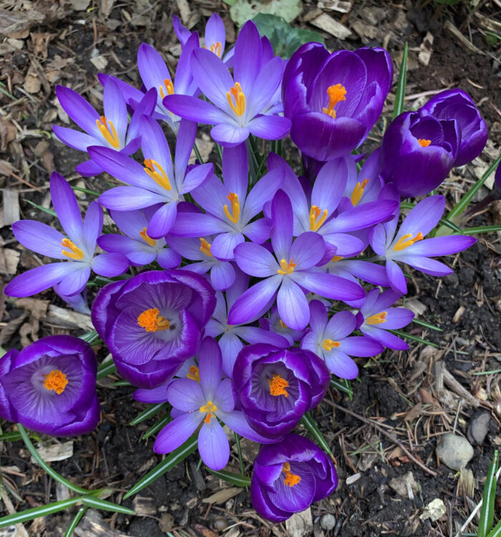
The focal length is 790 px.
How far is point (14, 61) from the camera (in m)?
0.56
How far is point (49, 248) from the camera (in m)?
0.38
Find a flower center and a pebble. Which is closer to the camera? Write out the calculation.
Flower center: at (334, 99), depth ≈ 33.8 cm
Pebble: at (454, 451), depth ≈ 44.9 cm
Depths: 33.8 < 44.9
Closer: flower center
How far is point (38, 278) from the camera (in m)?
0.36
